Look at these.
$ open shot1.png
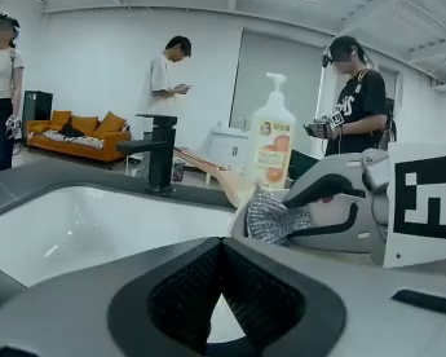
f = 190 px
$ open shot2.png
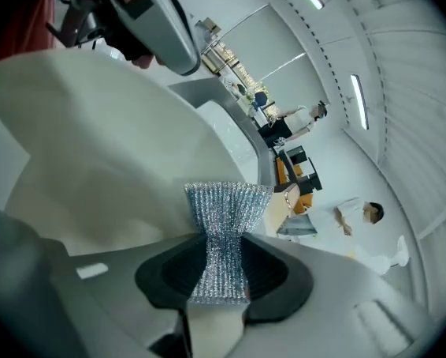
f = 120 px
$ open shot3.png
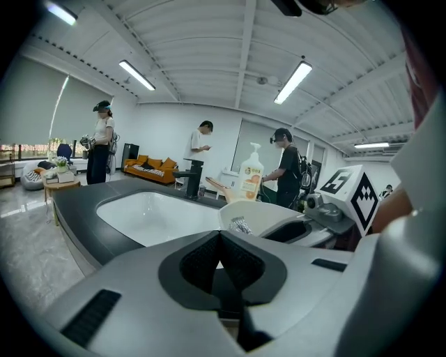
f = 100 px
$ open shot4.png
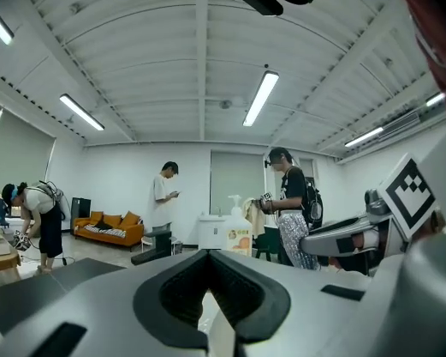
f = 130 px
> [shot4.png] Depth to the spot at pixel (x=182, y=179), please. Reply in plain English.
I'd say 10.3 feet.
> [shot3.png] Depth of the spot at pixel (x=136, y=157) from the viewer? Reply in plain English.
Its depth is about 10.6 feet.
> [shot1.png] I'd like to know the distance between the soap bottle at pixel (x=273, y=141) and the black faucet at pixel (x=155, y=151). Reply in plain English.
My estimate is 0.9 feet.
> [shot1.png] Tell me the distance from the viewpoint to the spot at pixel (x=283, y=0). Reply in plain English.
The spot at pixel (x=283, y=0) sits about 6.8 feet away.
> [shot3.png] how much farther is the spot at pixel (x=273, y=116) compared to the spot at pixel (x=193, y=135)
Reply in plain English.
Looks like 3.9 feet.
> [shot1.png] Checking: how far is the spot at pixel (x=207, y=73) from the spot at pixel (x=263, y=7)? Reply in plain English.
They're about 4.6 feet apart.
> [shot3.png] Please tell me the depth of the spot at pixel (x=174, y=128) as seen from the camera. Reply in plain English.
10.1 feet or so.
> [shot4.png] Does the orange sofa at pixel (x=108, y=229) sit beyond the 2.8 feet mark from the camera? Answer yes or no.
yes
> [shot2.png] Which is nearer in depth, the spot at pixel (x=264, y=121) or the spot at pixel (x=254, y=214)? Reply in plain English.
The spot at pixel (x=254, y=214) is closest.
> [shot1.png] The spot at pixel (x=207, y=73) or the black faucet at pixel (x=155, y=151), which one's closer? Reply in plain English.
That's the black faucet at pixel (x=155, y=151).
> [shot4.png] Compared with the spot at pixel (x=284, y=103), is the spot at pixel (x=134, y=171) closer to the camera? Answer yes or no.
no
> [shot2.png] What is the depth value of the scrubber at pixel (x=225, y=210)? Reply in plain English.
Looks like 0.3 feet.
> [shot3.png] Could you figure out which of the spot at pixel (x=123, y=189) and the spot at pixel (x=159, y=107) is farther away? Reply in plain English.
The spot at pixel (x=159, y=107), it's more distant.
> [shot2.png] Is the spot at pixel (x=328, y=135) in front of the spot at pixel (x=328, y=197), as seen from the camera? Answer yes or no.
no
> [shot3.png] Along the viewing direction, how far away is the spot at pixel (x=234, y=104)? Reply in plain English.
Close to 9.0 feet.
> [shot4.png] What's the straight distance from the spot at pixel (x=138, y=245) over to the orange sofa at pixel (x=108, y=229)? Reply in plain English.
Roughly 2.6 feet.
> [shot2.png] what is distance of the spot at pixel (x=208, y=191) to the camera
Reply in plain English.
Maybe 0.3 feet.
